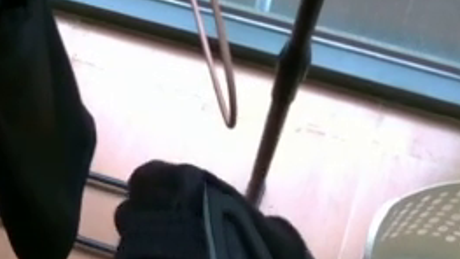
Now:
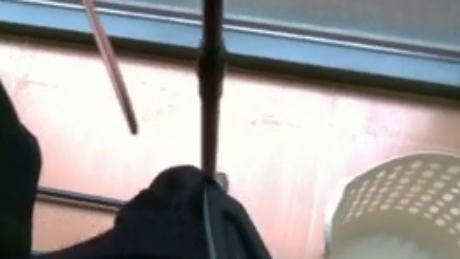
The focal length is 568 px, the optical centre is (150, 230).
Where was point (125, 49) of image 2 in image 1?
[175, 40]
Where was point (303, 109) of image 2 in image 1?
[350, 123]
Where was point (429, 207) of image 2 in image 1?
out of view
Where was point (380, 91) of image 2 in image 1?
[430, 115]
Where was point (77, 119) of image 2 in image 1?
[122, 105]
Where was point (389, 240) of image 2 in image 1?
out of view
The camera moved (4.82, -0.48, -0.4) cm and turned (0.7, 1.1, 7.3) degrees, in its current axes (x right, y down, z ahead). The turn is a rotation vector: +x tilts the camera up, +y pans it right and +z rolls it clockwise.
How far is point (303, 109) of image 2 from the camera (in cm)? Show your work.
Same point in image 1: (350, 123)
Lens distortion: small
Corrected for the turn = (350, 123) rotated by (-0.7, -1.1, -7.3) degrees = (323, 107)
Disparity in x = 323 - 303 = 20 px
Pixels from centre = 323 - 150 = 173 px
Depth = (focal length * move right - pixels from centre * move ahead) / disparity = (568 * 4.82 - 173 * (-0.4)) / 20 = (2737.76 - (-69.2)) / 20 = 2806.96 / 20 = 140.3 cm
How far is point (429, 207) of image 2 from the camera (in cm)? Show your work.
Same point in image 1: out of view, so can't triangulate
Depth ~ 119.8 cm
